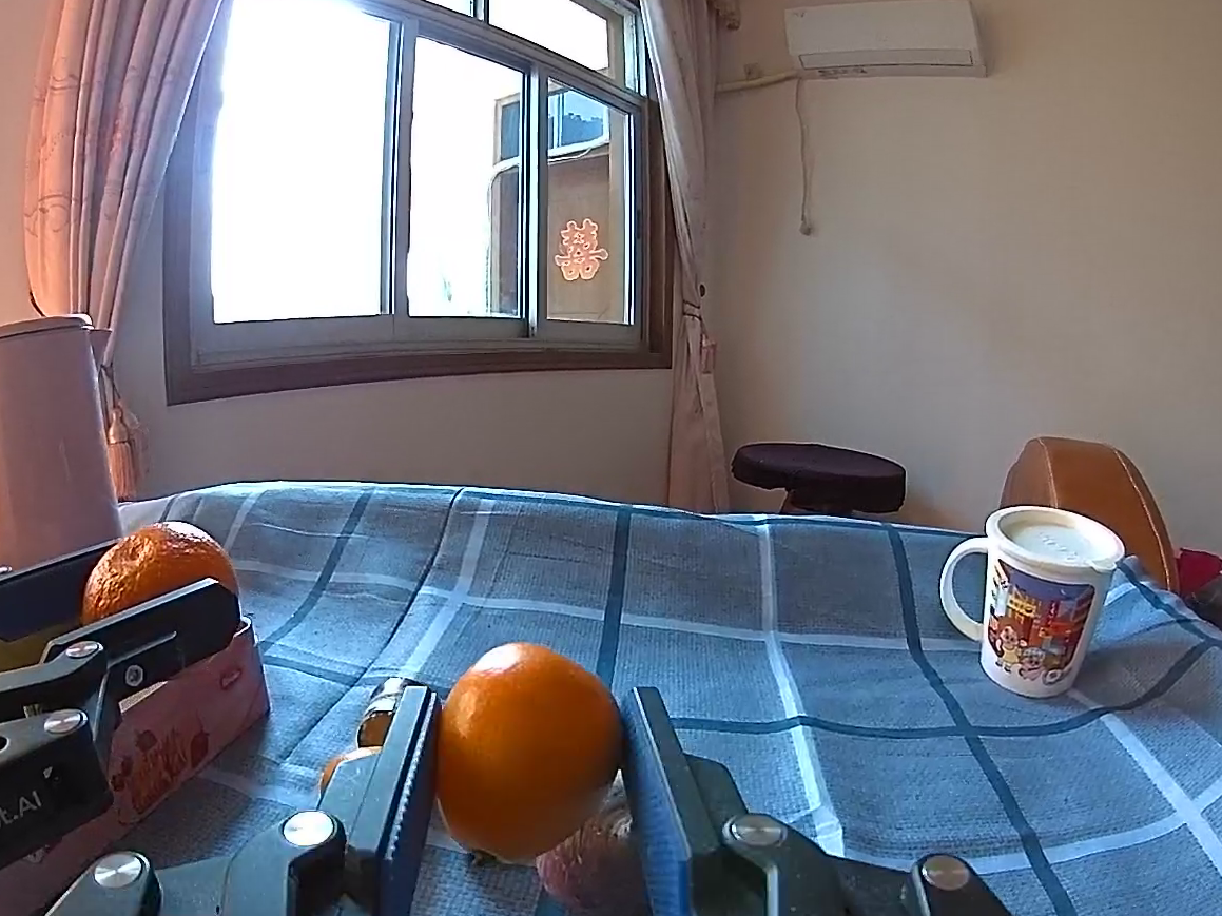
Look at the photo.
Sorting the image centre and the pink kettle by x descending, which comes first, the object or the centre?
the centre

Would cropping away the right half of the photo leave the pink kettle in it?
yes

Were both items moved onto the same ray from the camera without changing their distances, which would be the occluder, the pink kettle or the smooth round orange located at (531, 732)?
the smooth round orange

